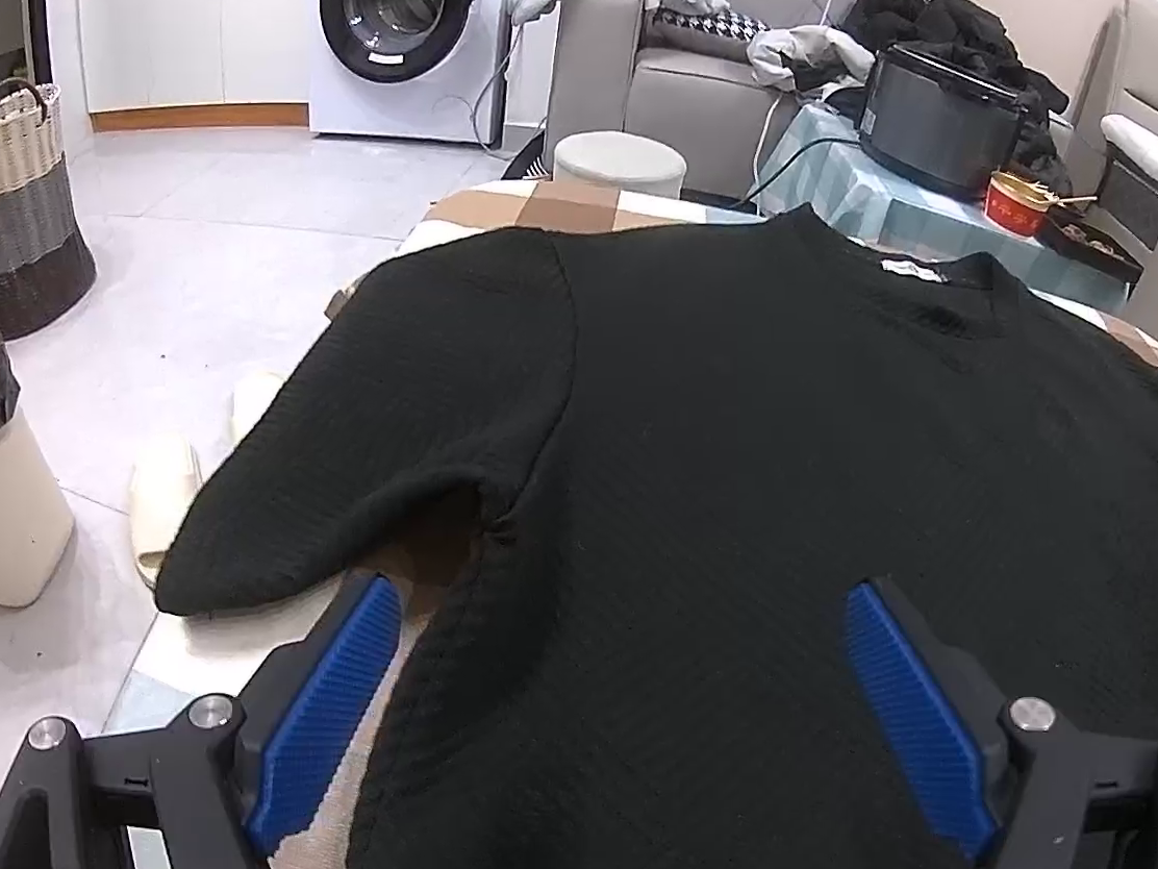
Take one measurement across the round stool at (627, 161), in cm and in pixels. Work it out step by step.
Physical size: about 29.5 cm
Edge pixels: (554, 153), (686, 169)
Size in pixels = sqrt((686 - 554)^2 + (169 - 153)^2) = 133 px
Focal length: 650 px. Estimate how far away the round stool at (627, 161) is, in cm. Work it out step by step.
Distance from the camera = focal length * physical size / size in pixels = 650 * 29.5 / 133 = 144.2 cm
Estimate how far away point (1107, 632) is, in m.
0.196
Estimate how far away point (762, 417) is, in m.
0.260
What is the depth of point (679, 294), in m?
0.325
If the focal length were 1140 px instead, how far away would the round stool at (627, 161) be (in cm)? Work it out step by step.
Distance from the camera = focal length * physical size / size in pixels = 1140 * 29.5 / 133 = 252.9 cm
